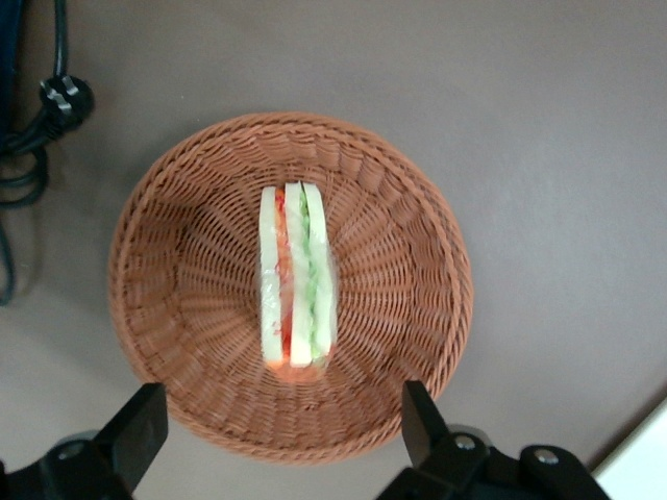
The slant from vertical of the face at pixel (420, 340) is 32°.
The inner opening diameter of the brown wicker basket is 27.3 centimeters.
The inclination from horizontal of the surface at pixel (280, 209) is 46°.
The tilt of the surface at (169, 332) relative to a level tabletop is 51°.
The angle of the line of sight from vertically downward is 12°.
